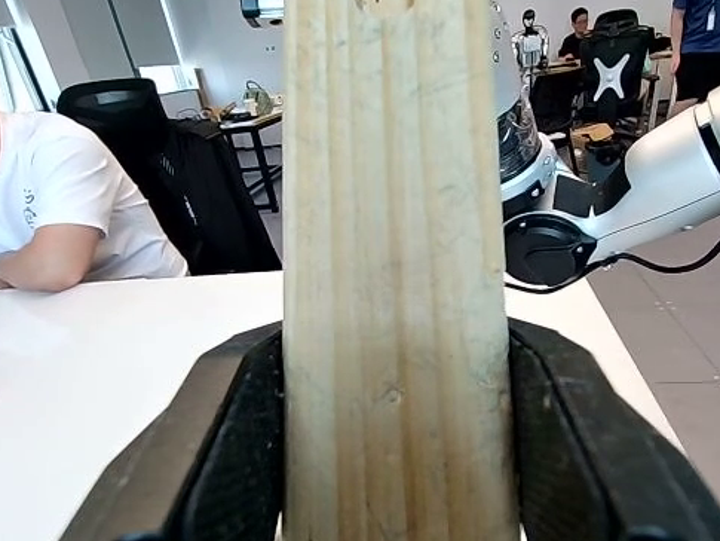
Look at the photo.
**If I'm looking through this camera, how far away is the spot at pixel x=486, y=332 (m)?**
~0.077 m.

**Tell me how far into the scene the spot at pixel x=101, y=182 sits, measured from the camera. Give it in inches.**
~38.6 in.

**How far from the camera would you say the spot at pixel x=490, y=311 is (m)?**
~0.078 m.

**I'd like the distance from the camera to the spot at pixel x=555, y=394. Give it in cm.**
~6.2 cm.

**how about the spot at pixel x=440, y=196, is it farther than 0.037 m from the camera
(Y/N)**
Y.

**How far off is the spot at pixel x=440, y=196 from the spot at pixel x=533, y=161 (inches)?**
~10.1 in.

